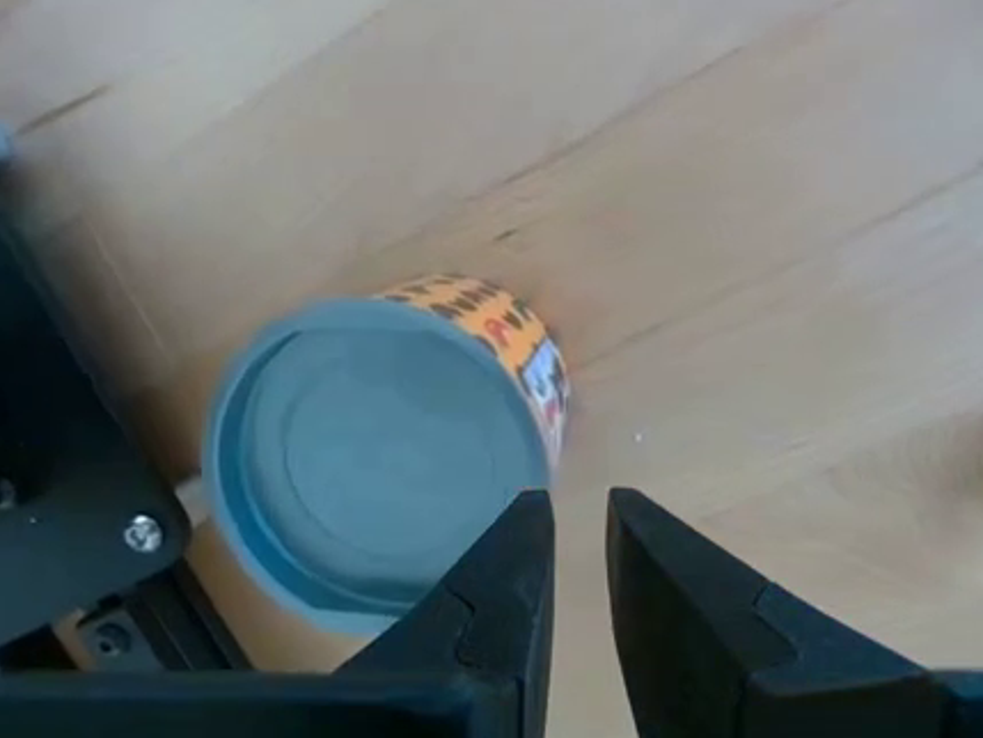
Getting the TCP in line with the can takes 32 millimetres left and 2 millimetres up.
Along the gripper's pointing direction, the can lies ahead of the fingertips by 30 millimetres.
